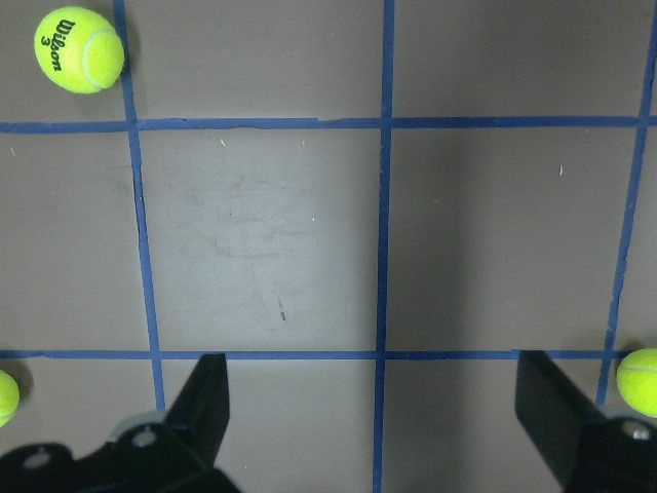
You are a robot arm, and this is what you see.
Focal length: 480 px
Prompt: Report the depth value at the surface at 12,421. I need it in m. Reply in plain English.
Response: I'd say 0.535 meters.

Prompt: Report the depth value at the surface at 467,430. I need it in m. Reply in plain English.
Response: I'd say 0.532 meters.

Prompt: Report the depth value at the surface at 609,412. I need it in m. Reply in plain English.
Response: I'd say 0.524 meters.

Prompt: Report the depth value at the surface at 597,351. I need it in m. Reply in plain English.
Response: I'd say 0.506 meters.

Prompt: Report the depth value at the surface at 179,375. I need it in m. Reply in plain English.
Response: I'd say 0.518 meters.

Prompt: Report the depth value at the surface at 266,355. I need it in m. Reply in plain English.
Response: I'd say 0.511 meters.

